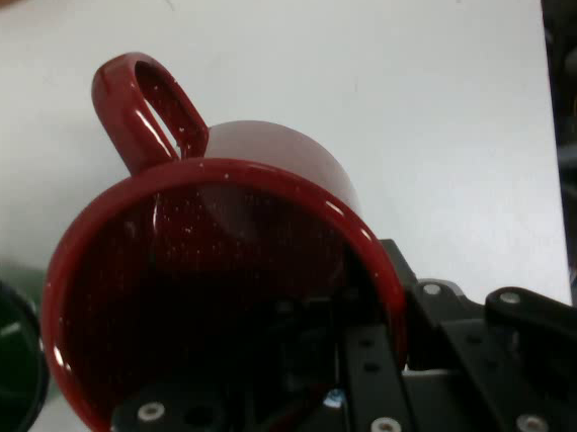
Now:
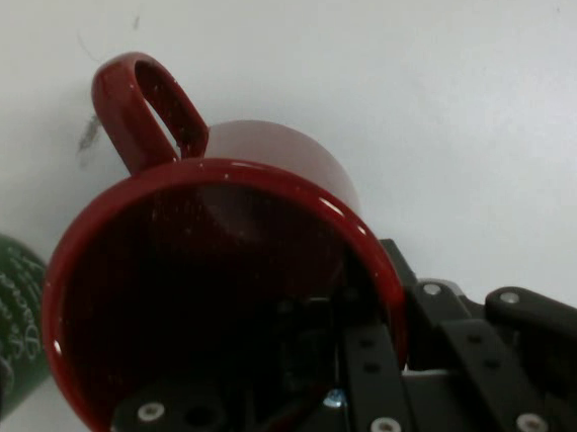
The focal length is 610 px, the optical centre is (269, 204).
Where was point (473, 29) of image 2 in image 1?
[428, 165]
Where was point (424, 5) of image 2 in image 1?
[394, 144]
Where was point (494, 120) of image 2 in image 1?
[439, 234]
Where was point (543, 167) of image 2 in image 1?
[473, 273]
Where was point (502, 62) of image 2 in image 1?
[448, 191]
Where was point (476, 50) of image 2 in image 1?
[429, 180]
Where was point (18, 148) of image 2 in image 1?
[76, 211]
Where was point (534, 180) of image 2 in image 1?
[466, 282]
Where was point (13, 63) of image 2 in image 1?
[83, 147]
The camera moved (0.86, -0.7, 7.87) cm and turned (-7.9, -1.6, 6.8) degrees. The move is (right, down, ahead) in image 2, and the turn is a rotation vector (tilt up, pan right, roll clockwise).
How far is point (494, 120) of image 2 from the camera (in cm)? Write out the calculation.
In image 1: (439, 234)
Lens distortion: small
Corrected for the turn = (439, 234) rotated by (7.9, 1.6, -6.8) degrees = (456, 128)
Shift in x = 456 - 494 = -38 px
Pixels from centre = 456 - 269 = 187 px
Depth = (focal length × move right - pixels from centre × move ahead) / shift = (610 × 0.86 - 187 × 7.87) / (-38) = (524.6 - 1471.69) / (-38) = -947.09 / (-38) = 24.9 cm
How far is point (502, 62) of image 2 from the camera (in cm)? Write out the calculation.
In image 1: (448, 191)
Lens distortion: small
Corrected for the turn = (448, 191) rotated by (7.9, 1.6, -6.8) degrees = (462, 83)
Shift in x = 462 - 502 = -40 px
Pixels from centre = 462 - 269 = 193 px
Depth = (focal length × move right - pixels from centre × move ahead) / shift = (610 × 0.86 - 193 × 7.87) / (-40) = (524.6 - 1518.91) / (-40) = -994.31 / (-40) = 24.9 cm
